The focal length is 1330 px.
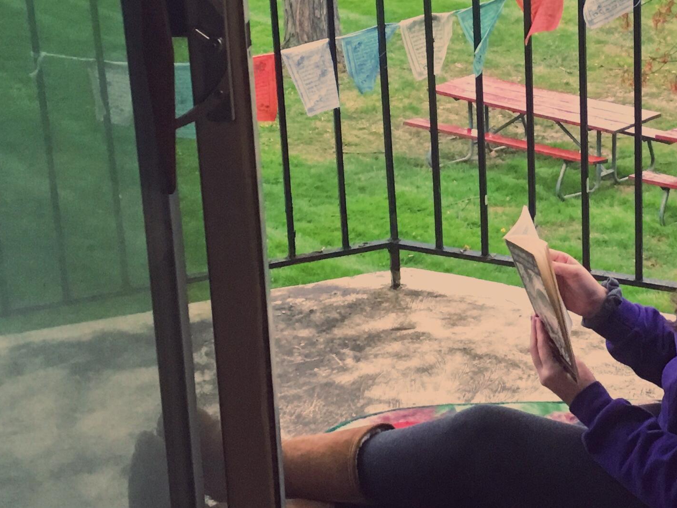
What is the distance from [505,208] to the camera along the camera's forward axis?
5973 millimetres

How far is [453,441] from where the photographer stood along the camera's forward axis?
2.08 m

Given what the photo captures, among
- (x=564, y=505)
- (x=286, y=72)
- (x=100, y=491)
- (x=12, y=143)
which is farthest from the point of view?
(x=286, y=72)

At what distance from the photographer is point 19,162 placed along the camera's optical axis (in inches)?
47.8

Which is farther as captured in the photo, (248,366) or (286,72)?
(286,72)

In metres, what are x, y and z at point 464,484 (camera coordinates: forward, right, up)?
(2.08, 0.20, -0.36)

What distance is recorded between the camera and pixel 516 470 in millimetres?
2044

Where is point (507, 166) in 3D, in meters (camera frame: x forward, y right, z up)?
(6.52, 0.83, 0.43)

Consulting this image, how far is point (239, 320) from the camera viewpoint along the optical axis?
1.41 metres

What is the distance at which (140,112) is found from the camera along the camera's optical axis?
1291mm

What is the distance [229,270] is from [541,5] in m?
2.44

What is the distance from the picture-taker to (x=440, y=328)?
13.5ft

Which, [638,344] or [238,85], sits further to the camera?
[638,344]

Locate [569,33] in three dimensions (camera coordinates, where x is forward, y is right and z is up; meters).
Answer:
(7.69, 1.35, 1.30)

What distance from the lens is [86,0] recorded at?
121 centimetres

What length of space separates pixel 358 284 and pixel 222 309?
10.5 feet

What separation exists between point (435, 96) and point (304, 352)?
87 cm

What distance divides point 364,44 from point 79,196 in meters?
2.76

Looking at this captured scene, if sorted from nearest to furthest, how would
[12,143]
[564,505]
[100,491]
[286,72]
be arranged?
[12,143] < [100,491] < [564,505] < [286,72]

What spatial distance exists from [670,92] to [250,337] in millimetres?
6253

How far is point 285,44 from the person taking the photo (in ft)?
13.6

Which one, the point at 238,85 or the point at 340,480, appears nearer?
the point at 238,85

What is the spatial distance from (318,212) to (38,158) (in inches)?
197
